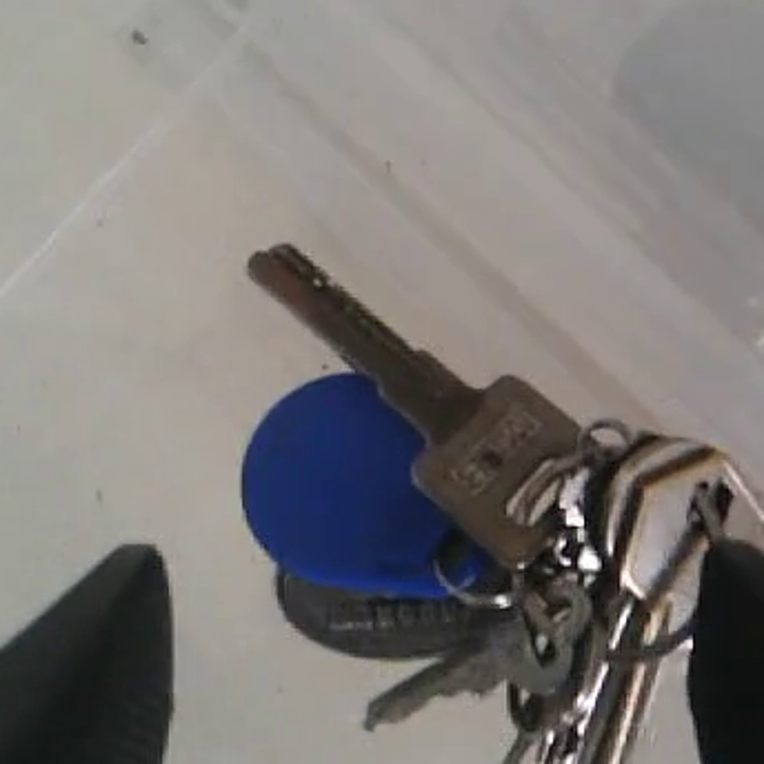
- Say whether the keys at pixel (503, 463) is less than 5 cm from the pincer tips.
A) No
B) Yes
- B
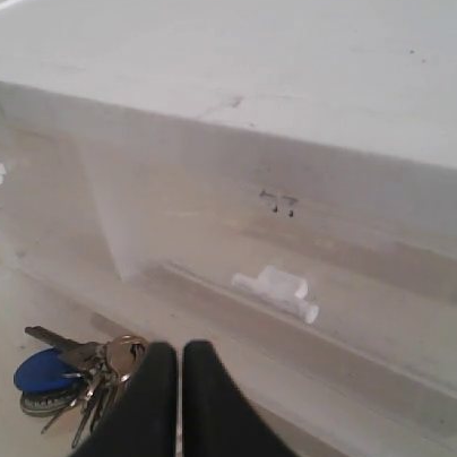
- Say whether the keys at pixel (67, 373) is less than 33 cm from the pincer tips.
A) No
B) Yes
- B
